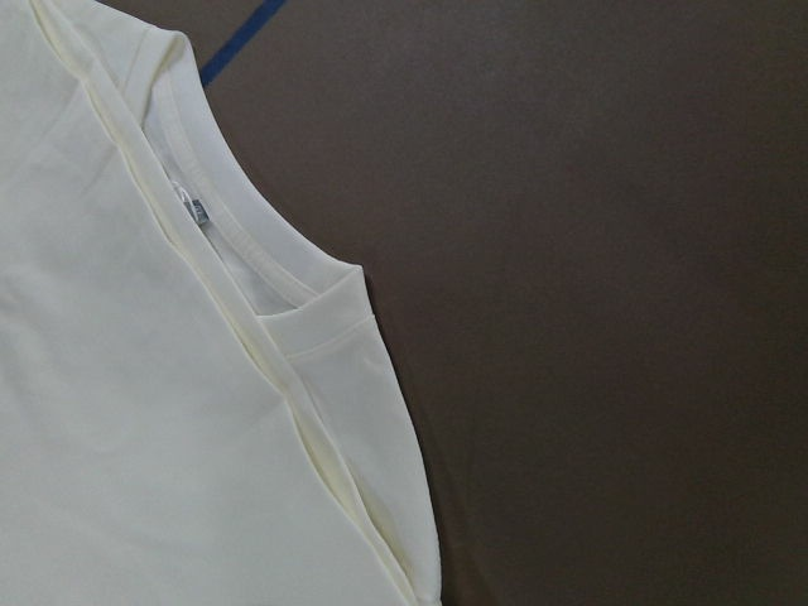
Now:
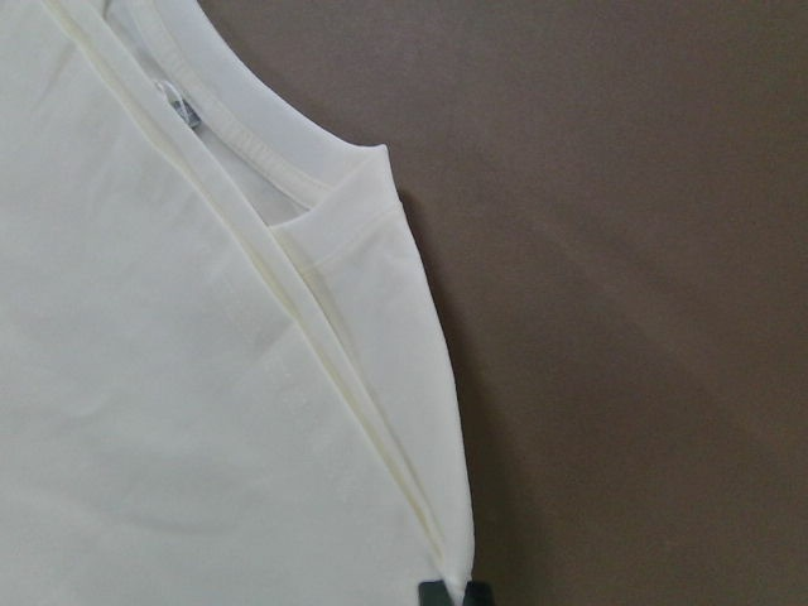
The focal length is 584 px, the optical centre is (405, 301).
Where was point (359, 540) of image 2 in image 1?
out of view
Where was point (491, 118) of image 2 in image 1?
[529, 281]
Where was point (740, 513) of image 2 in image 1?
out of view
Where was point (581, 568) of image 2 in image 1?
out of view
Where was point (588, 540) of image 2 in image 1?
out of view
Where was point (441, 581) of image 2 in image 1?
out of view
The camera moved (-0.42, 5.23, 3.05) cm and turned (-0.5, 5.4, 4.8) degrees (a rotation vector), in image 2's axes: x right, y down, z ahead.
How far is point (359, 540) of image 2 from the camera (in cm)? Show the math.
In image 1: out of view, so can't triangulate
Depth by eye ≈ 19.0 cm
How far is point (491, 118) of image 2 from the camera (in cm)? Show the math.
In image 1: (529, 281)
Lens distortion: small
Without the rotation = (529, 281) rotated by (0.5, -5.4, -4.8) degrees = (470, 268)
Disparity in y = 268 − 118 = 150 px
Pixels from centre = 268 − 301 = -33 px
Depth = (focal length × move down − pixels from centre × move ahead) / disparity = (584 × 5.23 − (-33) × 3.05) / 150 = (3054.32 − (-100.65)) / 150 = 3154.97 / 150 = 21.0 cm
